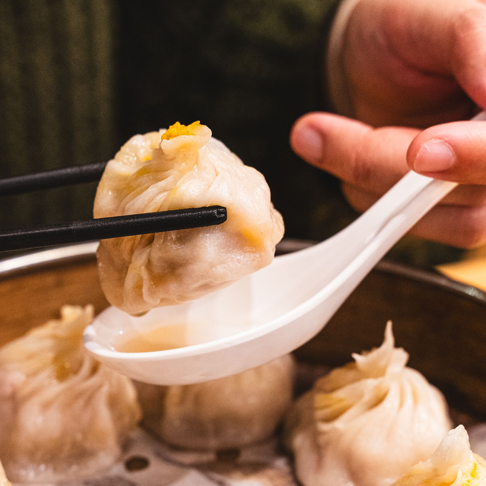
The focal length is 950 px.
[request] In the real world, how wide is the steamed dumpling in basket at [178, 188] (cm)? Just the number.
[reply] 4.4
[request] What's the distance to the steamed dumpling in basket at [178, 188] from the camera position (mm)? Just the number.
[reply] 228
